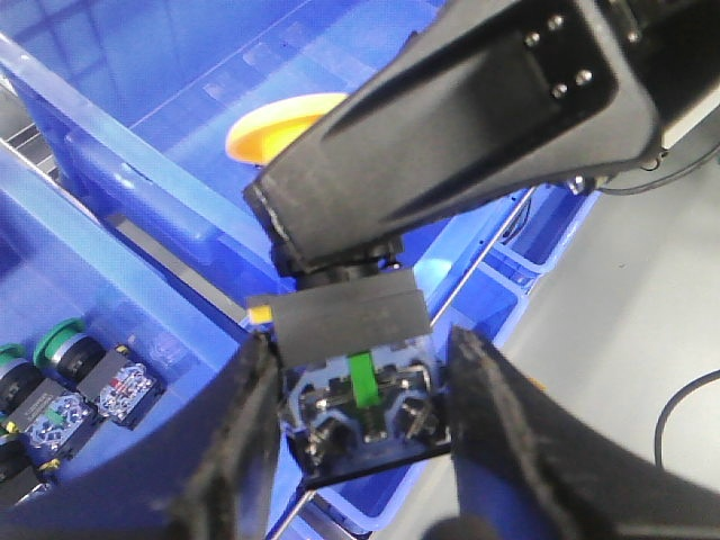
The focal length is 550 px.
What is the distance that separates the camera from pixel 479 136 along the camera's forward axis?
0.384 ft

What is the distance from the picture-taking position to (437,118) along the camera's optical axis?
11.9cm

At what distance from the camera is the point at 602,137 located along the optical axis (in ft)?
0.38

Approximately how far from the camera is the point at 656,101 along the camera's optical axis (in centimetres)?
11.5

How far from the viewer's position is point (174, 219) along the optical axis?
0.29 metres

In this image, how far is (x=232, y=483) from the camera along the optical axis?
73 mm

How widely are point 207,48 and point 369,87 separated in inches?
17.58

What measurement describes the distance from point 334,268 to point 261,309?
0.02 metres

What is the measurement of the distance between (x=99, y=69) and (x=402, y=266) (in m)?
0.39

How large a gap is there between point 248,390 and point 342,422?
0.113 feet

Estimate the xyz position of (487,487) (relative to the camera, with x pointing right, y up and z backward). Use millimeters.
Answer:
(20, -37, -87)

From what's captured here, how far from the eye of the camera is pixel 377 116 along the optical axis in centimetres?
12.0

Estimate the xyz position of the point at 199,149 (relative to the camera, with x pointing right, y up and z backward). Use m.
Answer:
(-0.141, 0.085, -0.485)

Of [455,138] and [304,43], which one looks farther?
[304,43]

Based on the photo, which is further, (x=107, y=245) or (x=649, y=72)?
(x=107, y=245)

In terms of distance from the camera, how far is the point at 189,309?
24.3 centimetres

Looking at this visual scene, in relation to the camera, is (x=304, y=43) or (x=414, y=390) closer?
(x=414, y=390)

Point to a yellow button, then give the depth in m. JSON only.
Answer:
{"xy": [261, 315], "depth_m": 0.115}
